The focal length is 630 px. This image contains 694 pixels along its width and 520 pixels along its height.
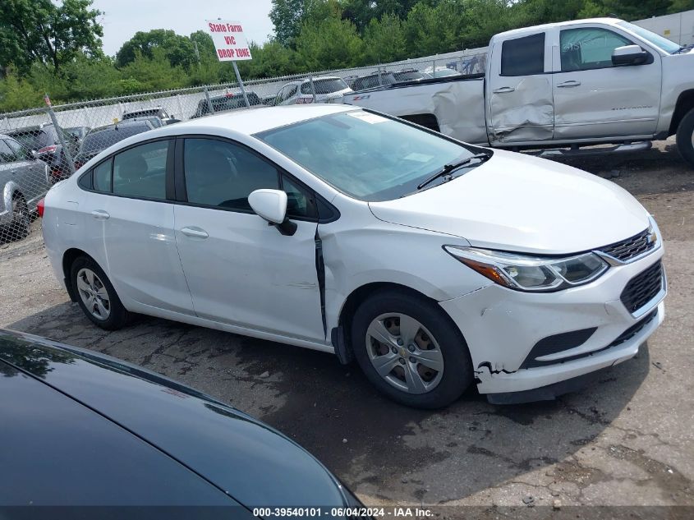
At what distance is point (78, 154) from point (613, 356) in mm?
11374

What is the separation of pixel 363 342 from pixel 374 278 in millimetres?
431

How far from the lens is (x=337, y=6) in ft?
220

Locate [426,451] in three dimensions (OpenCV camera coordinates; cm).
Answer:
(41, 98, 321)

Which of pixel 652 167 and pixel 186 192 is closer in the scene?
pixel 186 192

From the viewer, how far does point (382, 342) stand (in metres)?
3.52

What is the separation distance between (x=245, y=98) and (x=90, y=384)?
1291 cm

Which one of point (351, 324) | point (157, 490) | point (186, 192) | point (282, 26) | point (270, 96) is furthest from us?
point (282, 26)

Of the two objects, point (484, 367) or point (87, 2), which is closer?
point (484, 367)

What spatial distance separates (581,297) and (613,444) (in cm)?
73

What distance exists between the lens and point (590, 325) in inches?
123

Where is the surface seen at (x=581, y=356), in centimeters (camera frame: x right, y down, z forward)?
(119, 49, 320)

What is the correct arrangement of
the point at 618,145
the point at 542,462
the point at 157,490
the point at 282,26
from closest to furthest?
1. the point at 157,490
2. the point at 542,462
3. the point at 618,145
4. the point at 282,26

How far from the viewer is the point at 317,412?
3.73m

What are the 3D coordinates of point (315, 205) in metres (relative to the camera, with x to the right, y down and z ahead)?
(-0.18, -0.32, 3.70)

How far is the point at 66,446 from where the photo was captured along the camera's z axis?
6.28 ft

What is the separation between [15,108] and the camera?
32.5 m

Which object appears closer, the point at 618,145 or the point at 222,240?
the point at 222,240

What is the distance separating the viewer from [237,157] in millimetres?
4129

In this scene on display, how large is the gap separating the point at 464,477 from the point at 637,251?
5.03 ft

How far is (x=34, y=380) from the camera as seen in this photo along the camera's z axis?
7.46 feet

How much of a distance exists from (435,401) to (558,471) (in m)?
0.75

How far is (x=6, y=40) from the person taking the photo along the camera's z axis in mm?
42469
